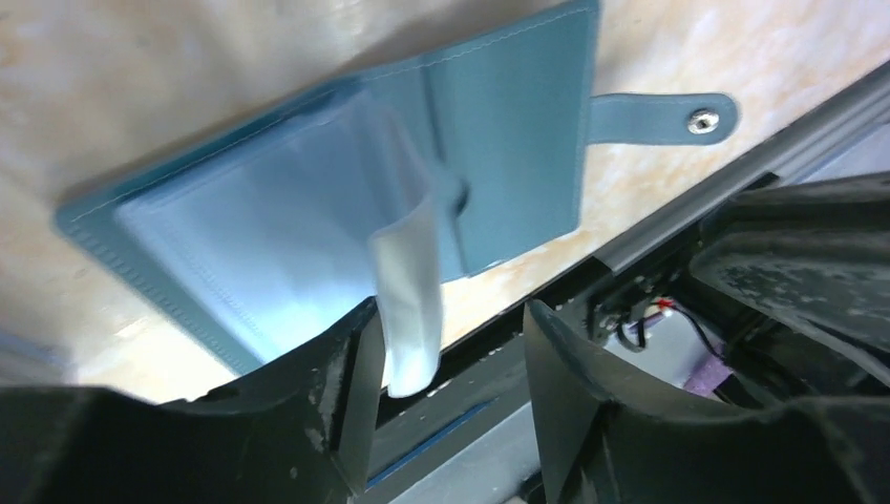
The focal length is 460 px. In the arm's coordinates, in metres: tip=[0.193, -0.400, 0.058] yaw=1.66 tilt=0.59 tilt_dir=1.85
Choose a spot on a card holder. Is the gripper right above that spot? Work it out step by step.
Card holder: at (514, 126)
Where the gripper would land: (390, 236)
Error right in the image ~ 0.044 m
Error up in the image ~ 0.040 m
Image right, in the arm's axes = (cos(yaw), sin(yaw)) = (cos(1.66), sin(1.66)) = (-0.089, 0.996)
Image up, in the arm's axes = (-sin(yaw), cos(yaw)) = (-0.996, -0.089)
Move = error right * image right + error up * image up = 0.044 * (-0.089, 0.996) + 0.040 * (-0.996, -0.089) = (-0.044, 0.040) m
Goal = tip + move = (0.193, -0.400) + (-0.044, 0.040) = (0.149, -0.360) m
Length of the move = sqrt((-0.044)**2 + 0.040**2) = 0.059 m
Lined up (within 0.02 m)? 0.059 >= 0.02, so no
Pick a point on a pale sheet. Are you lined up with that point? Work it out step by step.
Pale sheet: at (405, 284)
Where the gripper would land: (390, 236)
Error right in the image ~ -0.019 m (as if seen from straight overhead; perspective puts the point's pixel right of the landing spot)
Error up in the image ~ 0.032 m (as if seen from straight overhead; perspective puts the point's pixel below the landing spot)
Image right, in the arm's axes = (cos(yaw), sin(yaw)) = (cos(1.66), sin(1.66)) = (-0.089, 0.996)
Image up, in the arm's axes = (-sin(yaw), cos(yaw)) = (-0.996, -0.089)
Move = error right * image right + error up * image up = -0.019 * (-0.089, 0.996) + 0.032 * (-0.996, -0.089) = (-0.030, -0.022) m
Goal = tip + move = (0.193, -0.400) + (-0.030, -0.022) = (0.163, -0.422) m
Length of the move = sqrt((-0.030)**2 + (-0.022)**2) = 0.037 m
Lined up (within 0.02 m)? 0.037 >= 0.02, so no
